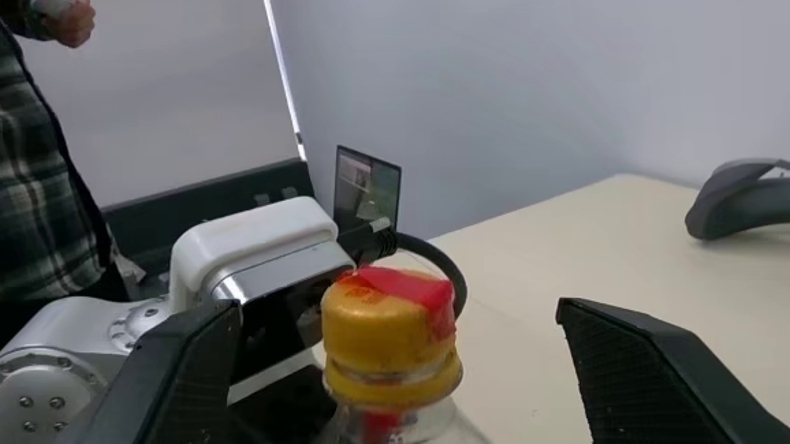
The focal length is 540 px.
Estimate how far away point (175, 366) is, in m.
0.073
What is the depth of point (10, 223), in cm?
69.0
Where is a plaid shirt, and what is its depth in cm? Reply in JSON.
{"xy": [11, 227], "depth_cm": 69.2}
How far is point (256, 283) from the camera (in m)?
0.133
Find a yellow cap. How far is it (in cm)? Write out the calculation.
Position in the image: (387, 318)
Edge pixels: (387, 270), (394, 406)
Apparent size = √((394 - 387)² + (406 - 270)²) = 136 px
Physical size ≈ 2.5 cm
Distance = focal length · physical size / apparent size = 540 · 2.5 / 136 = 9.9 cm
